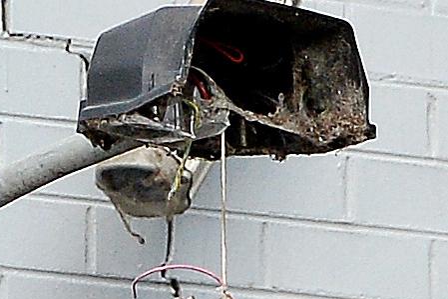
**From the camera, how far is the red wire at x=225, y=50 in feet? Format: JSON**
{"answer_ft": 9.5}

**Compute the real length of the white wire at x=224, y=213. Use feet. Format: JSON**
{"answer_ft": 0.9}

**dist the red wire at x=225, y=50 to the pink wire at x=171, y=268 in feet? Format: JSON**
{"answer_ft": 1.3}

